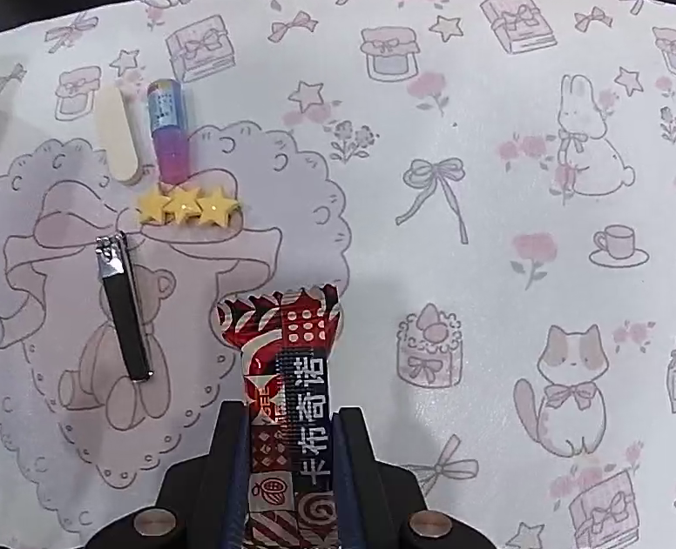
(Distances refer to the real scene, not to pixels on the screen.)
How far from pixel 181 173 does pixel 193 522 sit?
21.3 cm

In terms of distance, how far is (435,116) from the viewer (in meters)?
0.268

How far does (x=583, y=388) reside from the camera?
23.9 centimetres

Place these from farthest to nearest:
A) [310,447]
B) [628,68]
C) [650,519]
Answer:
[628,68] > [650,519] > [310,447]

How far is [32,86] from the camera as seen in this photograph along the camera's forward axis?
289mm

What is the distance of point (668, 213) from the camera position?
0.828ft

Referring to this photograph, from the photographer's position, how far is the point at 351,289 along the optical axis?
0.254 metres

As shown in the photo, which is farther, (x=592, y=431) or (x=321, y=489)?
(x=592, y=431)

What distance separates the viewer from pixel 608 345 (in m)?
0.242

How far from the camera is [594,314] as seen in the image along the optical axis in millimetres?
245

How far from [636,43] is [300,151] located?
8.66 inches

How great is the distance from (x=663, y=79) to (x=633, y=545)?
0.262m

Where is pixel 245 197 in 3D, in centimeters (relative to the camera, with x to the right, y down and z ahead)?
(-4.6, -3.9, 26.6)

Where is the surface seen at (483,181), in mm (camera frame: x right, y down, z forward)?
(73, -47, 261)

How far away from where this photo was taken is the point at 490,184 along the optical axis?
26.0 cm

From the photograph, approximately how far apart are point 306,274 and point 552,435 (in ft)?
0.471

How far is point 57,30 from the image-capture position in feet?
0.975

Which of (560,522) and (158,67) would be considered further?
(158,67)

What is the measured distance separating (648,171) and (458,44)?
0.126m

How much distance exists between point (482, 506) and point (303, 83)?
234mm

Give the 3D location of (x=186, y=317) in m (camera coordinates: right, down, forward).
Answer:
(-0.074, 0.021, 0.256)

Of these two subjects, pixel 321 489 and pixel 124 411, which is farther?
pixel 124 411

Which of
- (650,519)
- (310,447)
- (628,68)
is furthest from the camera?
(628,68)
